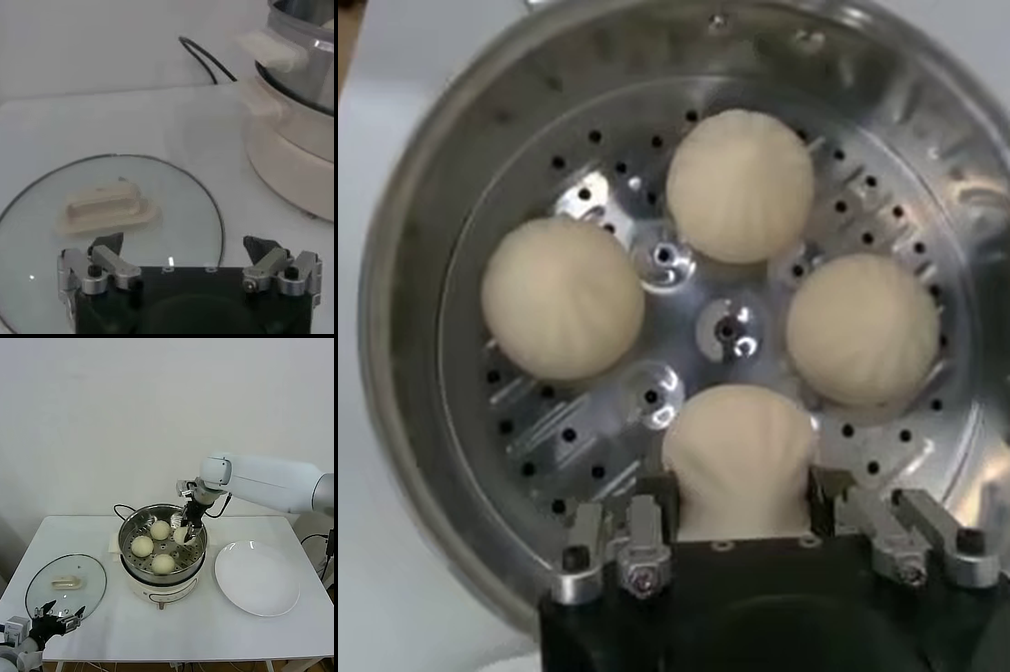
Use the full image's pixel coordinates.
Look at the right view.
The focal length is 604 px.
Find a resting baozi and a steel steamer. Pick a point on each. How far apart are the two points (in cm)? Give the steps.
Resting baozi: pixel (559, 298), depth ≈ 26.2 cm
Steel steamer: pixel (424, 220), depth ≈ 25.4 cm
Offset in the image plane ≈ 6.5 cm
Depth offset = 26.2 − 25.4 = 0.8 cm
Total distance = √(offset in the image plane² + depth offset²) = √(6.5² + 0.8²) = 6.5 cm
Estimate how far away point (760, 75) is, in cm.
32.5
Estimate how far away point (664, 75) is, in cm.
32.4
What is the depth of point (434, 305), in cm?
28.2
